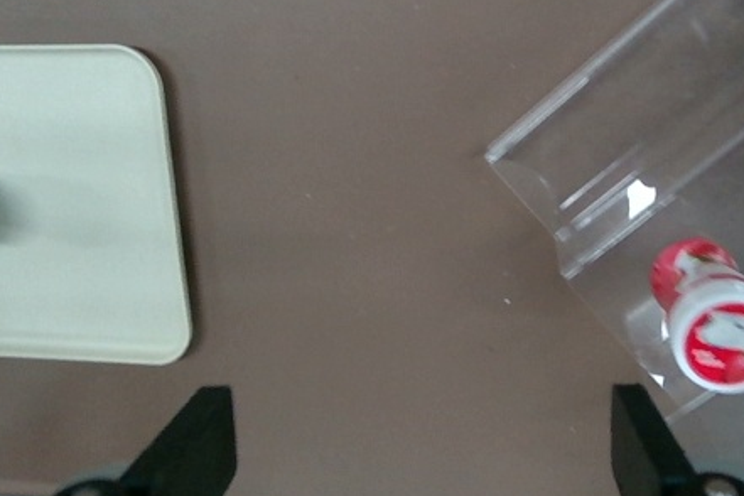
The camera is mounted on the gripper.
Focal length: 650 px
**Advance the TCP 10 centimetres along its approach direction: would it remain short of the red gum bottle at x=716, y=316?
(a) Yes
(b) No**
(a) Yes

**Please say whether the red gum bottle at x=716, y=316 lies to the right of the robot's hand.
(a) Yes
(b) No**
(a) Yes

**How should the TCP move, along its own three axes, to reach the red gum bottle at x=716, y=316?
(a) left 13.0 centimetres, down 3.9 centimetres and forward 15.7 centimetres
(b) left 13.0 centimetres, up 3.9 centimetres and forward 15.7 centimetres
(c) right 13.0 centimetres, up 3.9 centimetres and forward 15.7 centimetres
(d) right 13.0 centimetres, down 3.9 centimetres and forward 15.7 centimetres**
(d) right 13.0 centimetres, down 3.9 centimetres and forward 15.7 centimetres

